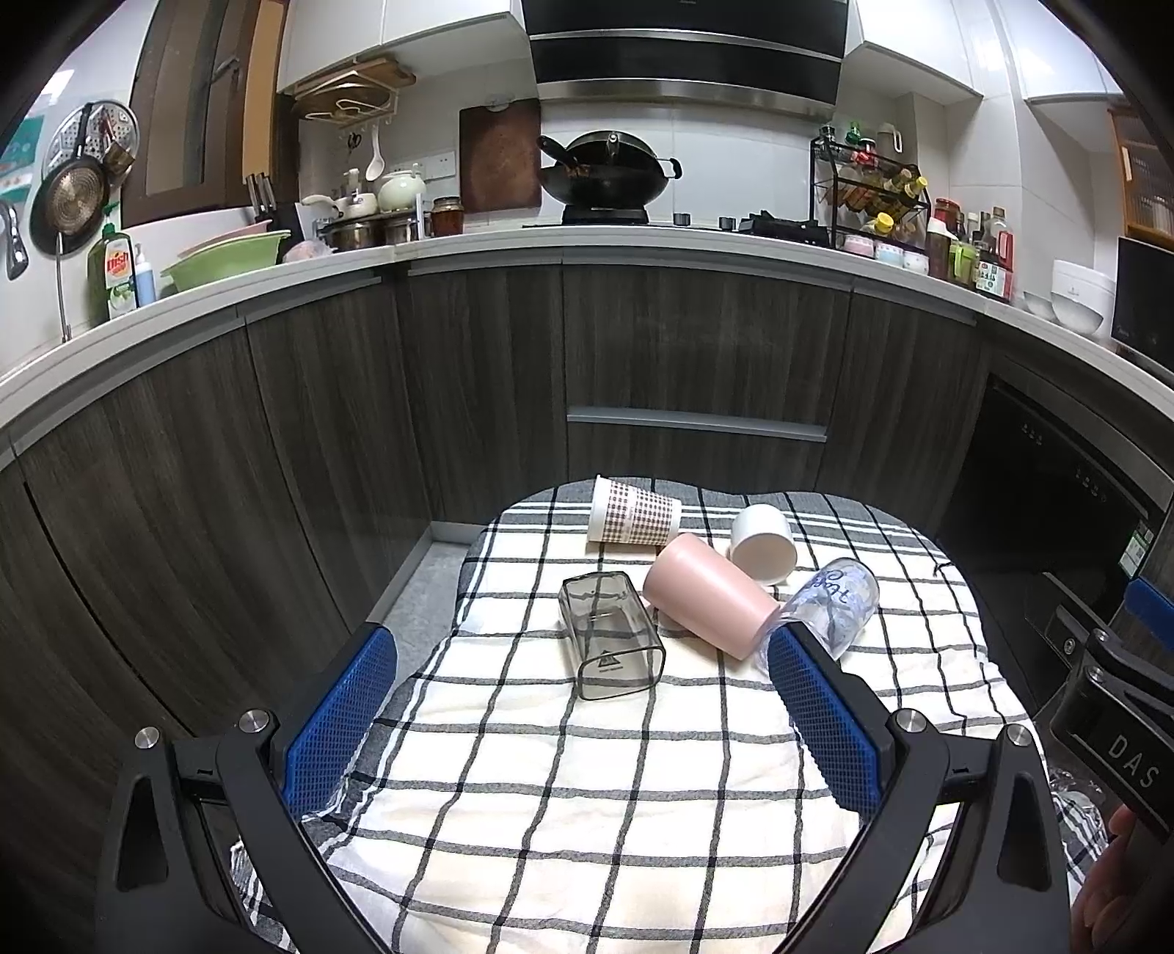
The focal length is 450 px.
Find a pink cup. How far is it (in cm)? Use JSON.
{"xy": [709, 594], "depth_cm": 35.0}
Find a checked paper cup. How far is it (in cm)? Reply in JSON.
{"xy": [633, 510], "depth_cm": 45.9}
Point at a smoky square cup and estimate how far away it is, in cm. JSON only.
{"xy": [611, 635], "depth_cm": 32.1}
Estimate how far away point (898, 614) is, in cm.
37.7
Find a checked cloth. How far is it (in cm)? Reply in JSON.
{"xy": [588, 771], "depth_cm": 27.4}
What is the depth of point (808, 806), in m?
0.23
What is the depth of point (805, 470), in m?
0.95
